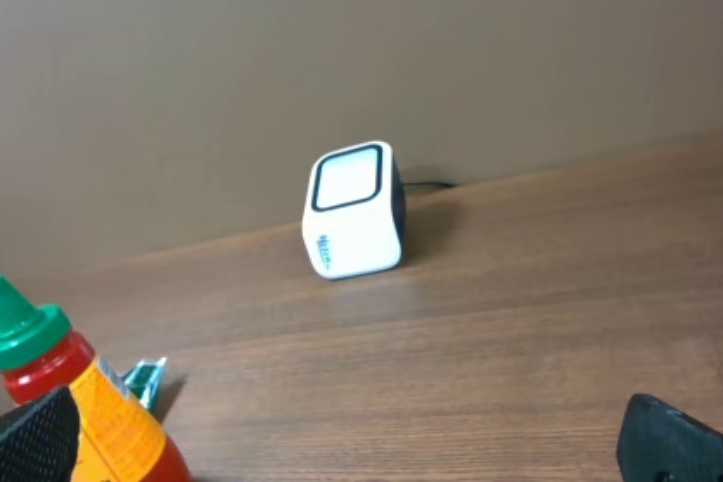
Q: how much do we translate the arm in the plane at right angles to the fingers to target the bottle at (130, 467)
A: Move 122 millimeters to the left and 185 millimeters down.
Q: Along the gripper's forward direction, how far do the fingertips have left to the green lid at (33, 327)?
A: About 162 millimeters along the axis.
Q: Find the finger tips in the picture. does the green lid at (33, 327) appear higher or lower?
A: The green lid at (33, 327) is higher in the picture.
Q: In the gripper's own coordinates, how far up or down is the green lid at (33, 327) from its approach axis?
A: The up/down offset of the green lid at (33, 327) from the tool axis, in the end effector's frame, is 100 millimeters down.
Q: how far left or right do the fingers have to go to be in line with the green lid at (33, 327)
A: Roughly 162 millimeters to the left.
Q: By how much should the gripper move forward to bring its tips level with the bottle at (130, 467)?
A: 150 millimeters or so.
